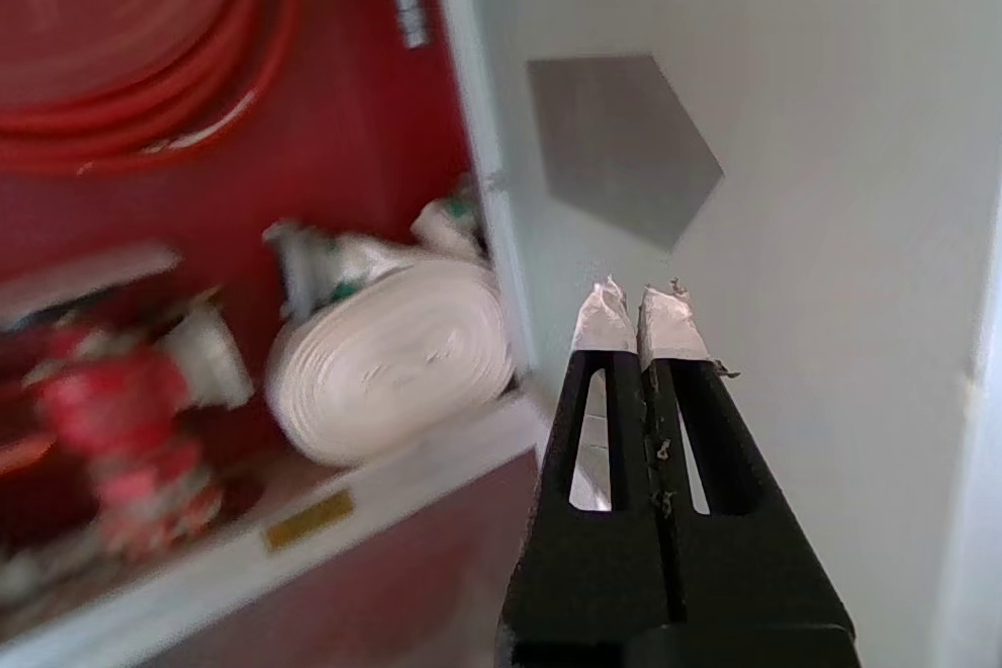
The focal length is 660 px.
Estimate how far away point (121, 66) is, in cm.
50.0
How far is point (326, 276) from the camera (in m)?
0.661
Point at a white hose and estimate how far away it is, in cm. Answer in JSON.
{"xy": [393, 359], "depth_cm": 71.5}
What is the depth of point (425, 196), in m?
0.803
